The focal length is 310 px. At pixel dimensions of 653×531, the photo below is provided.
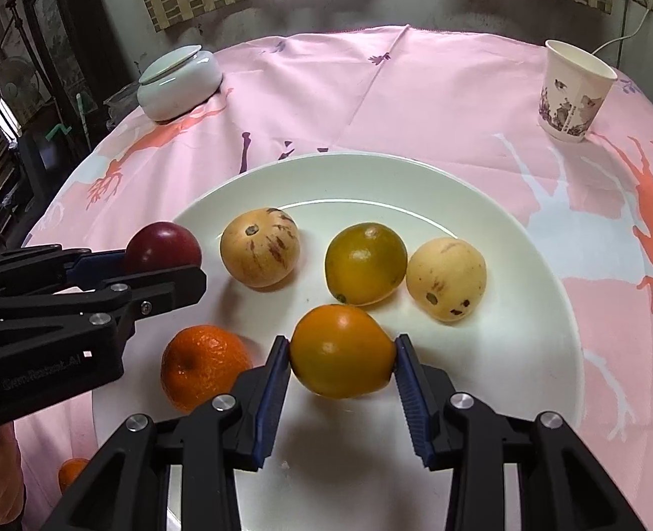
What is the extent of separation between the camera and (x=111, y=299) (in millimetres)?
85

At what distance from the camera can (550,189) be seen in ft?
0.588

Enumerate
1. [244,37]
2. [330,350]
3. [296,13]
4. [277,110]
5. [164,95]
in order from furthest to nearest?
[244,37]
[296,13]
[164,95]
[277,110]
[330,350]

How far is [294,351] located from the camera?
0.110 metres

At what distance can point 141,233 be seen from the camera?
133 millimetres

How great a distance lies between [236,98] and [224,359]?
34.0cm

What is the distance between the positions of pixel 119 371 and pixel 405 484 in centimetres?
12.2

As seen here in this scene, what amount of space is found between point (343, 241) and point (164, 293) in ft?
0.273

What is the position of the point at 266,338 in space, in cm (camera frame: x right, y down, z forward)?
(-3.3, 4.0, 16.3)

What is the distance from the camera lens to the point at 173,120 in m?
0.381

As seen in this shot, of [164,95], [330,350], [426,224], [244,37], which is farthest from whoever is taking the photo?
[244,37]

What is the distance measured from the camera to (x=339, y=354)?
0.333 ft

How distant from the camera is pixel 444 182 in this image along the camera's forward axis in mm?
163

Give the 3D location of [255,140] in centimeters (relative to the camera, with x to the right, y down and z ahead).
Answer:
(-6.9, -11.9, 27.2)

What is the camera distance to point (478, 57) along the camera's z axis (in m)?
0.305

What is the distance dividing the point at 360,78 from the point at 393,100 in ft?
0.227

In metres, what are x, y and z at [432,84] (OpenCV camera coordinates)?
(0.114, -0.201, 0.283)

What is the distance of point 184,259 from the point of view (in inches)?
5.35

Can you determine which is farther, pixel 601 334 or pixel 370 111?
pixel 370 111

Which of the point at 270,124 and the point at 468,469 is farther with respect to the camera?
the point at 270,124

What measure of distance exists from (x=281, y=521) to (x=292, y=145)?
0.274 m

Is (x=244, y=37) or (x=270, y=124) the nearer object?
(x=270, y=124)

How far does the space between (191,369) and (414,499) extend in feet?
0.374
